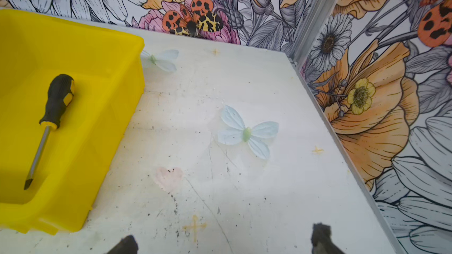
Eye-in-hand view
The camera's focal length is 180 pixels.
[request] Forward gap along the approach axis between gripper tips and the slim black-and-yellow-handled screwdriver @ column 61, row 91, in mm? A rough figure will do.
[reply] 177
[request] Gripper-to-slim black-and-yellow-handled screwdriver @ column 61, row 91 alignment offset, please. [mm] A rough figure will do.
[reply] 212 left, then 40 up
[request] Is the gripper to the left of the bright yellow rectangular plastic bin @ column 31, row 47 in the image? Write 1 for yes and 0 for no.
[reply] 0
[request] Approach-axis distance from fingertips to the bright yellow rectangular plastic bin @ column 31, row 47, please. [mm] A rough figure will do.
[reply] 226
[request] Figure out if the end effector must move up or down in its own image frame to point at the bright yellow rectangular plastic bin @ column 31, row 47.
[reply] up
